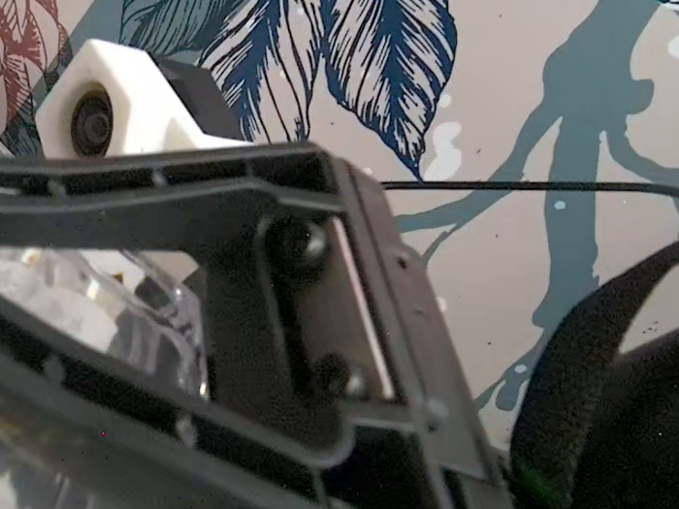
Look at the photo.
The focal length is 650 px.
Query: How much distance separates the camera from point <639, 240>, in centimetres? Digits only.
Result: 52.3
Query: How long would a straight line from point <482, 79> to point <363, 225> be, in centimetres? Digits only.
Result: 36.5
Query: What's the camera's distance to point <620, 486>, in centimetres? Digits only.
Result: 15.5
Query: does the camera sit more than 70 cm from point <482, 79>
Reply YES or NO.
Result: NO
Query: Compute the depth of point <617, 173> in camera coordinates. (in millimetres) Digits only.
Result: 498
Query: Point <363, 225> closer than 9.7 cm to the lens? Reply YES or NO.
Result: NO
